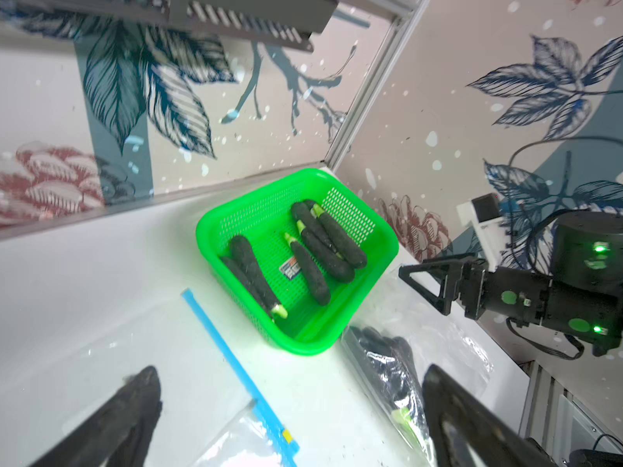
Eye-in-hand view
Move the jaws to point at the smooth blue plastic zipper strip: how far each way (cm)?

0.3 left / 31.1 down

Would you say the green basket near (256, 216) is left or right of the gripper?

left

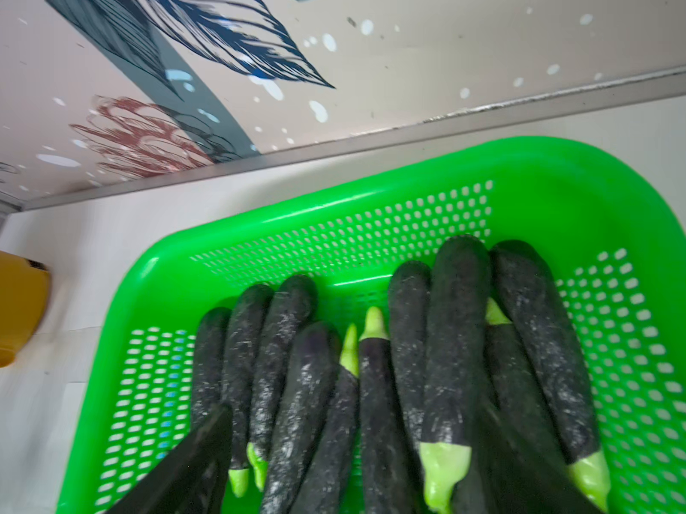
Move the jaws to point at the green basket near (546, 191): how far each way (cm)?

11.3 right / 4.2 up

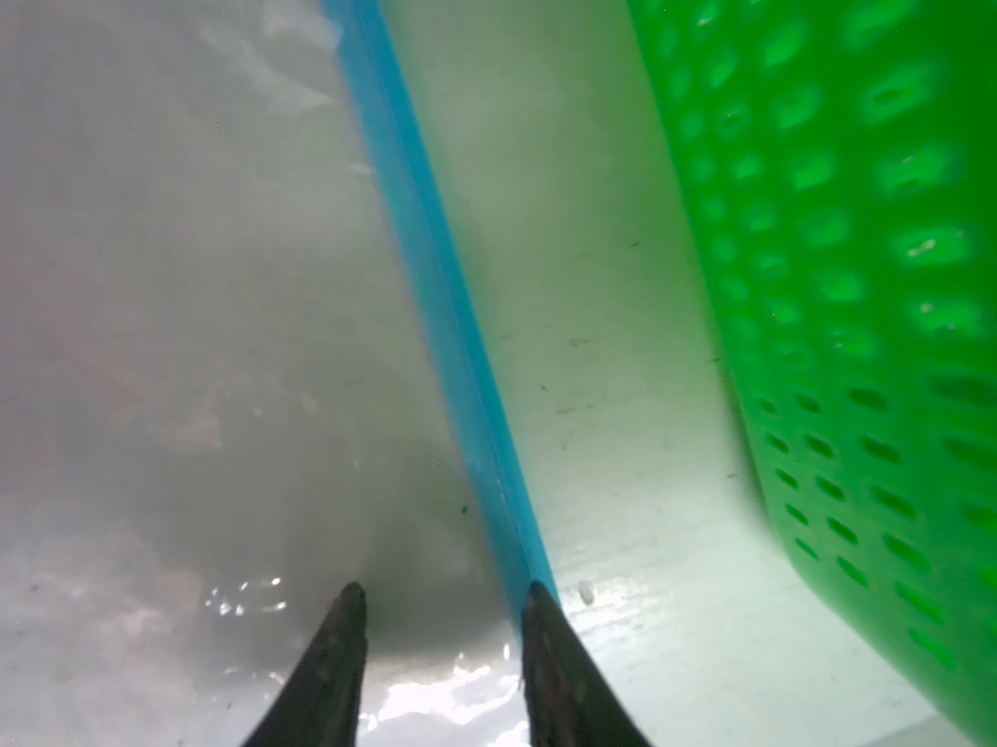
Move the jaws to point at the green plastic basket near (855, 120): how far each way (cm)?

5.7 right / 9.0 up

